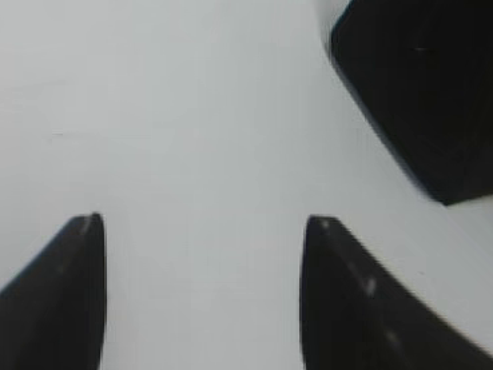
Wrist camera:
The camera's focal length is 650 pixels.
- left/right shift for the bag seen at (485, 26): 15.6 cm right
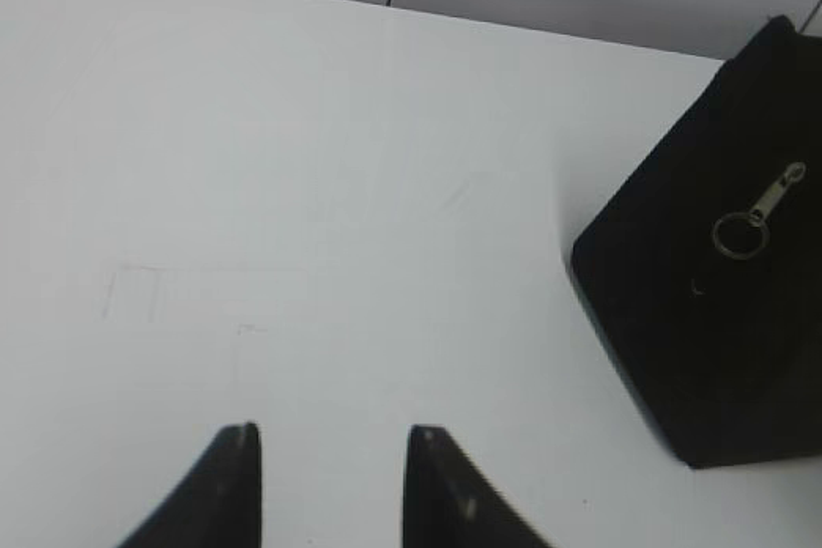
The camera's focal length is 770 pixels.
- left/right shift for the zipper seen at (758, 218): 19.5 cm right
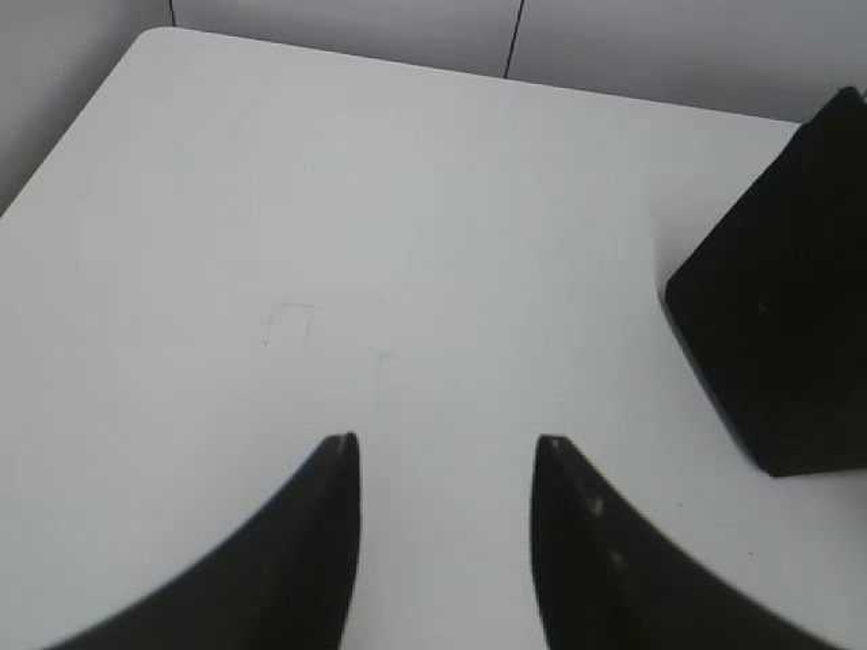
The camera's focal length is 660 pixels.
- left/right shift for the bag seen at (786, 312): 19.6 cm right
